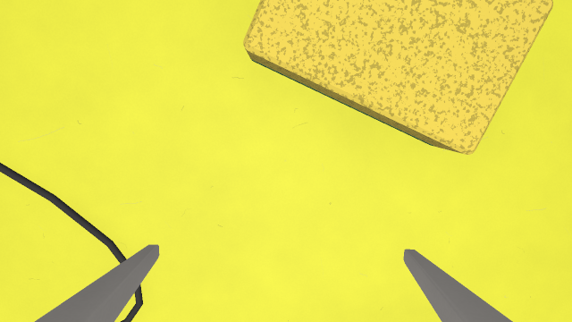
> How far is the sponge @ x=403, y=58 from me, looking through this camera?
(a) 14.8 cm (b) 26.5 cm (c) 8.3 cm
a
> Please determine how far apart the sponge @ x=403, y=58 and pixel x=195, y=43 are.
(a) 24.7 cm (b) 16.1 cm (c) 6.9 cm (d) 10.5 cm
d
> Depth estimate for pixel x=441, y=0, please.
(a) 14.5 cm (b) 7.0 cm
a
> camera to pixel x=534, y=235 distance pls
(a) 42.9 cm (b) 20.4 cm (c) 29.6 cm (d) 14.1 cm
b
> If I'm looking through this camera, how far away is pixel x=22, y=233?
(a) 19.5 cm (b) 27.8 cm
a
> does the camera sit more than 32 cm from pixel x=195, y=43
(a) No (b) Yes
a
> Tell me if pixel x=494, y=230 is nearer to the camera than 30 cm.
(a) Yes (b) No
a
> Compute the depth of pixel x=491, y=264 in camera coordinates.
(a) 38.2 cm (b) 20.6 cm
b
